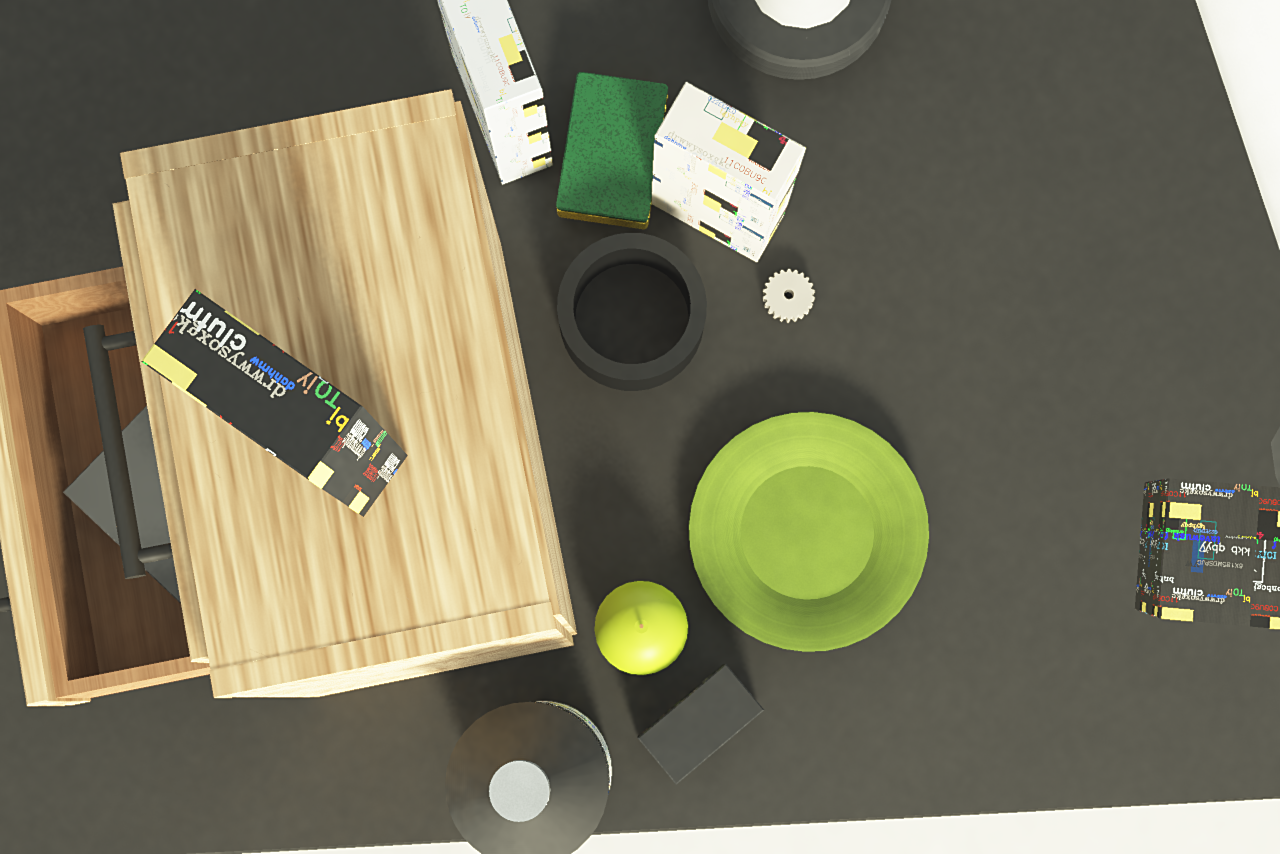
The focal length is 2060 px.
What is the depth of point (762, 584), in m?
1.350
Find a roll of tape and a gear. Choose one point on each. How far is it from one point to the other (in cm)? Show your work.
Roll of tape: pixel (622, 255), depth ≈ 135.3 cm
Gear: pixel (795, 289), depth ≈ 137.0 cm
Offset in the image plane ≈ 11.7 cm
Depth offset = 137.0 - 135.3 = 1.7 cm
Straight-line distance = sqrt(offset in the image plane^2 + depth offset^2) = sqrt(11.7^2 + 1.7^2) = 11.8 cm
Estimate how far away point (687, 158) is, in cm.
122.6
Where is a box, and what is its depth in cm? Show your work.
Position in the image: (276, 402)
Opposite edges: (252, 439), (304, 365)
Apparent span = sqrt((304 - 252)^2 + (439 - 365)^2) = 90 px
True span ≈ 3.7 cm
Depth = focal length * true span / apparent span = 2060 * 3.7 / 90 = 84.7 cm
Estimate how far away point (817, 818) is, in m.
1.335
